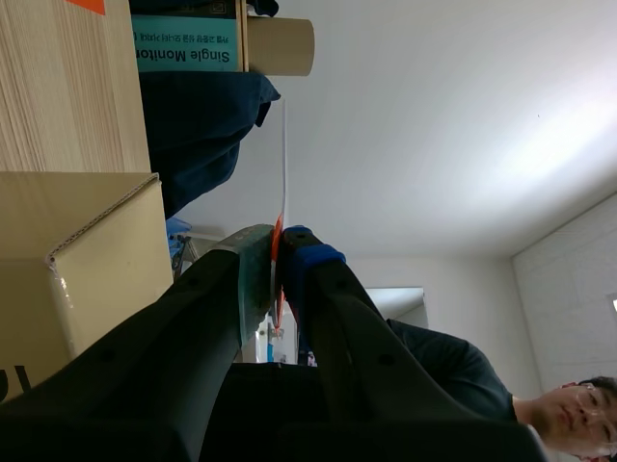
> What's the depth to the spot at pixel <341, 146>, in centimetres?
148.5 centimetres from the camera.
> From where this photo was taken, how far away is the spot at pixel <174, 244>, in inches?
77.5 inches, roughly.
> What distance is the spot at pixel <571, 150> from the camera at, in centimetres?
About 147.3 centimetres.
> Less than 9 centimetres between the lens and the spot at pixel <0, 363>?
No.
